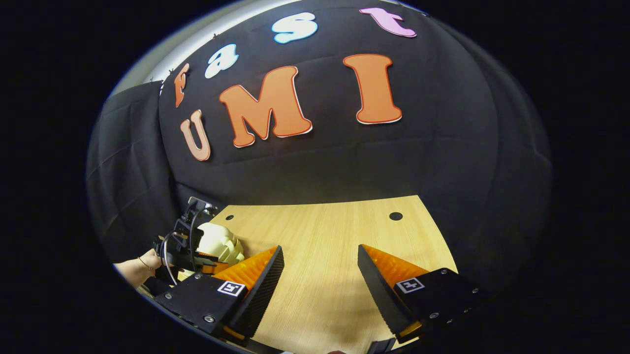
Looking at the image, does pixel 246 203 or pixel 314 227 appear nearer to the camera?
pixel 314 227

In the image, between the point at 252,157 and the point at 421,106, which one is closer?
the point at 421,106

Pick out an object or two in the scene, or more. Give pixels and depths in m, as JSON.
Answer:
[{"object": "suitcase", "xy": [219, 241], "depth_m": 0.404}]

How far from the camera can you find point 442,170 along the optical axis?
0.497m

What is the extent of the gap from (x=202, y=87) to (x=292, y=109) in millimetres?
519

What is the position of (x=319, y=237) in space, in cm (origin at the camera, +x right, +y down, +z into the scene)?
(1.5, 22.3, 53.0)

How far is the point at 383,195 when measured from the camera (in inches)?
24.85

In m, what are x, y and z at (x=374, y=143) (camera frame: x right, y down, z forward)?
(0.208, -0.153, 0.512)

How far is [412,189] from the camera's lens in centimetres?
58.3

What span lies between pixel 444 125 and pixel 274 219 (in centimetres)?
83.5

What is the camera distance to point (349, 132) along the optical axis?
507mm

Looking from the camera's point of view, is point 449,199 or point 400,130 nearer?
point 400,130

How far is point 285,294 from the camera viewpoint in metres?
0.325

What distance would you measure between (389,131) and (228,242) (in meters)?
0.686

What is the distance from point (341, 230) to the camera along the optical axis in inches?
21.16

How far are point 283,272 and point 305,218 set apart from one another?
287 mm

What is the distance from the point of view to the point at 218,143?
0.630 meters

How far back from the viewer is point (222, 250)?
396mm
